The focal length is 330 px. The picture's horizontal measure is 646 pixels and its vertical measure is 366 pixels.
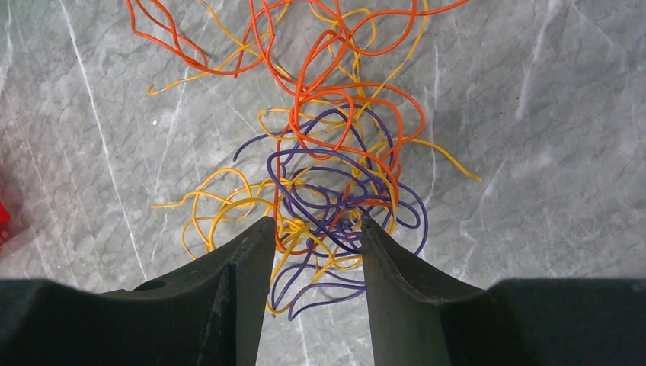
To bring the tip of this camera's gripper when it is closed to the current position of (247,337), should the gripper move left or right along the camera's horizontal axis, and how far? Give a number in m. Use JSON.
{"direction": "left", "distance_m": 0.019}

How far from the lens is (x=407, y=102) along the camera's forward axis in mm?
183

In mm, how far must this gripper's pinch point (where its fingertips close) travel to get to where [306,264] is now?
83

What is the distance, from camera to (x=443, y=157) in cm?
18.5

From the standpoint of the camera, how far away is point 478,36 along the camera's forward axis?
16.7cm

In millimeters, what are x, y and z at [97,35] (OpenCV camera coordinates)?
(-156, -98, 220)

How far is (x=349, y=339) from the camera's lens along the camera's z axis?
0.756 ft

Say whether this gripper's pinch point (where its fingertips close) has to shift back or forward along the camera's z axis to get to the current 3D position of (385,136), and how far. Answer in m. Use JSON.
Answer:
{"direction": "forward", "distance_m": 0.040}

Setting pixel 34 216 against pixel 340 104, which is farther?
pixel 34 216

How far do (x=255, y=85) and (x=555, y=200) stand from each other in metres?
0.18

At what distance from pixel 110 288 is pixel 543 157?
332 millimetres

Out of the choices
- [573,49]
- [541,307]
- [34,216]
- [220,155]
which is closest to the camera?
[541,307]

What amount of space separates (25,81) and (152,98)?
4.38 inches

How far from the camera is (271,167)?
21.0 cm

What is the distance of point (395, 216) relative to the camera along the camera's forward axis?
190 millimetres

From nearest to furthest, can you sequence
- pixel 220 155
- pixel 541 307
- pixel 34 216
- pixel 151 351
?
pixel 541 307 < pixel 151 351 < pixel 220 155 < pixel 34 216

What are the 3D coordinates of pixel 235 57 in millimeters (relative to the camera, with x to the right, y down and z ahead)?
(-57, -75, 200)

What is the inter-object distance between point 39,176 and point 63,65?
9.6cm

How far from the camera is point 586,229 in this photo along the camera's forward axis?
177 mm

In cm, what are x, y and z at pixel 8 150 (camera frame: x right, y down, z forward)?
(-26.0, -2.5, 26.5)

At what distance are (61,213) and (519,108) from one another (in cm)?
34.0

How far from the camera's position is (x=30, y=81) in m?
0.24

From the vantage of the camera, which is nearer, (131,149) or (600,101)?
(600,101)

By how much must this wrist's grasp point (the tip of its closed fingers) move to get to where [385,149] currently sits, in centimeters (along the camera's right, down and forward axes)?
(3.9, -3.7, 4.2)

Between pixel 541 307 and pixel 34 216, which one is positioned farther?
pixel 34 216

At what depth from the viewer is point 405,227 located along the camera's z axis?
20.1 centimetres

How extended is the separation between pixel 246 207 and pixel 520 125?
0.562 feet
